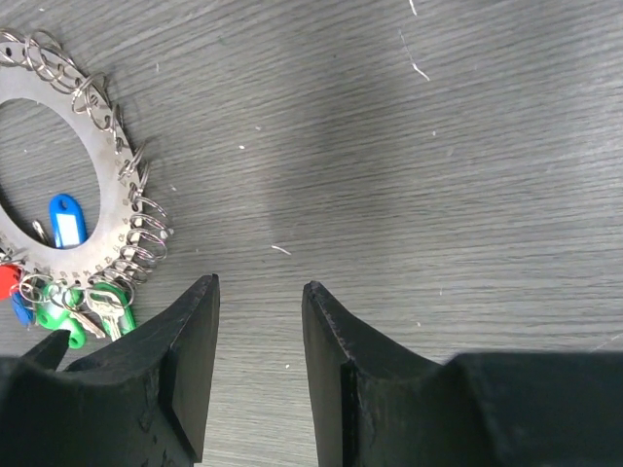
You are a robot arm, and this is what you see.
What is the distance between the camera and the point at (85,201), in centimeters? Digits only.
22.3
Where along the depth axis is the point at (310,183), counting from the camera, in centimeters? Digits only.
18.0
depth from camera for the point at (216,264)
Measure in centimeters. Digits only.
21.2
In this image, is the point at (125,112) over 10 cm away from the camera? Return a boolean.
true
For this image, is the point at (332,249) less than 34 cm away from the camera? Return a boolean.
true
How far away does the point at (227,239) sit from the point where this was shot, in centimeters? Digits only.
20.4
